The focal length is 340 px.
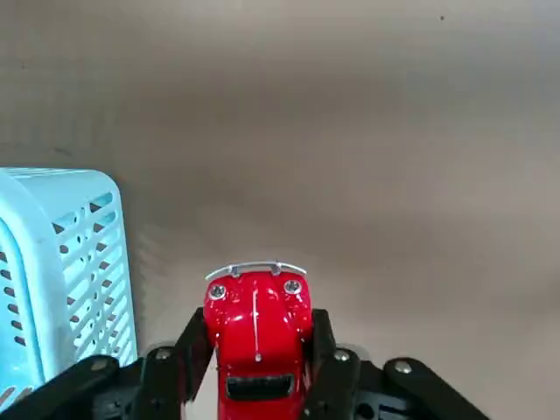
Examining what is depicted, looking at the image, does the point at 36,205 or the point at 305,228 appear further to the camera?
the point at 305,228

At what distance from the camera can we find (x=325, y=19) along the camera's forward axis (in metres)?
0.315

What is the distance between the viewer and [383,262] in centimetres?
38.0

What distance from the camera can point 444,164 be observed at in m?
0.352

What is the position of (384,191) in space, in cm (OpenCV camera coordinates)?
(10.9, -2.5, 35.9)

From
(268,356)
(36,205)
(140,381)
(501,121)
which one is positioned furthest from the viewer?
(501,121)

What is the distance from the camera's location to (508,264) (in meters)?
0.382

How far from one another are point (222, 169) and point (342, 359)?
27.5 centimetres

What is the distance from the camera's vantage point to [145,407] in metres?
0.077

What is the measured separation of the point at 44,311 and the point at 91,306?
91 millimetres

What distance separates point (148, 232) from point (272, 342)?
0.910 feet

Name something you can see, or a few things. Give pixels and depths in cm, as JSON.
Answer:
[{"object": "car", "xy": [257, 337], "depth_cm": 13.2}]

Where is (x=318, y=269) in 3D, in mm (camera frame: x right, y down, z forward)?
(41, 61, 381)

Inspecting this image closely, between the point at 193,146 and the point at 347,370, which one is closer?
the point at 347,370

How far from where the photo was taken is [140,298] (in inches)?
15.30

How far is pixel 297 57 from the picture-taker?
1.060ft

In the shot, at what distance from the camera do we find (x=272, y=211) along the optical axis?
1.192ft

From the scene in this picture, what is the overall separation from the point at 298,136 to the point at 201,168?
0.344 feet
